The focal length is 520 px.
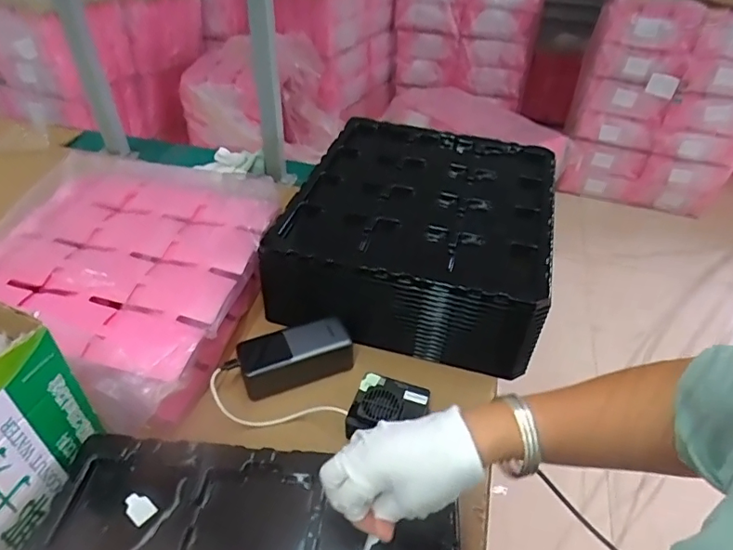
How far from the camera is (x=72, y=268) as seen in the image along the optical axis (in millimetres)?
599

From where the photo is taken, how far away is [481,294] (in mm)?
566

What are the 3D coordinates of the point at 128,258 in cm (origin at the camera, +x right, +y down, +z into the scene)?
(-28.8, -2.0, 62.7)

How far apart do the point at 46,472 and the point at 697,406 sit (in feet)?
1.683

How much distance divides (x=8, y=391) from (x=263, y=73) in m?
0.594

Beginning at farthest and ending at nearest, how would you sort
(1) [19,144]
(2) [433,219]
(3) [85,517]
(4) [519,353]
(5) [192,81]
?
(5) [192,81] → (1) [19,144] → (2) [433,219] → (4) [519,353] → (3) [85,517]

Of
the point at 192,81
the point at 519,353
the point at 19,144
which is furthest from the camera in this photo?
the point at 192,81

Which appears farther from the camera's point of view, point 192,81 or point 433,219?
point 192,81

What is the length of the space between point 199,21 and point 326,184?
1.520 m

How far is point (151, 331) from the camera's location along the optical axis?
54.8 cm

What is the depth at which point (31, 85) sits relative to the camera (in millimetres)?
1647

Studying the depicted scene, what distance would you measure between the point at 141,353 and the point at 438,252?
364mm

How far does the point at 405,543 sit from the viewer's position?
47.1cm

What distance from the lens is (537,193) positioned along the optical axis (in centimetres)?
72.3

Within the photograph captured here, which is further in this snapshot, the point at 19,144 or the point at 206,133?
the point at 206,133

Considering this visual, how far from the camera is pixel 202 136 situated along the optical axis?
198.0 centimetres

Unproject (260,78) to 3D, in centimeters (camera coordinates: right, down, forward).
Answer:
(-16.9, -31.3, 82.8)

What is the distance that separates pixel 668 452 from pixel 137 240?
0.611 metres

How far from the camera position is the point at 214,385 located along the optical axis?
22.70 inches

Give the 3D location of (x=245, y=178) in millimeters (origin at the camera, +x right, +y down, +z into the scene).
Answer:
(-171, -136, 732)

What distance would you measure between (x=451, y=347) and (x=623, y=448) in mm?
244

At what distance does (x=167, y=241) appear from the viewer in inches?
25.92

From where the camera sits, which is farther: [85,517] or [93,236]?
[93,236]
